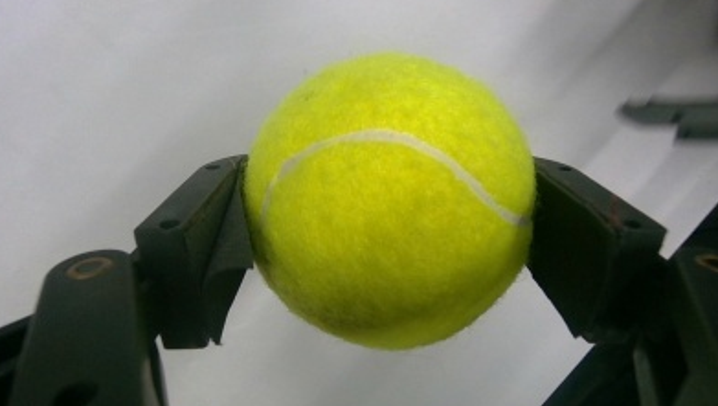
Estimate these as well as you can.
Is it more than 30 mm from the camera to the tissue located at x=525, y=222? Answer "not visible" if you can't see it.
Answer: not visible
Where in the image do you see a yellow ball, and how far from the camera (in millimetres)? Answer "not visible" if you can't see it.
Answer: x=390, y=199, 77 mm
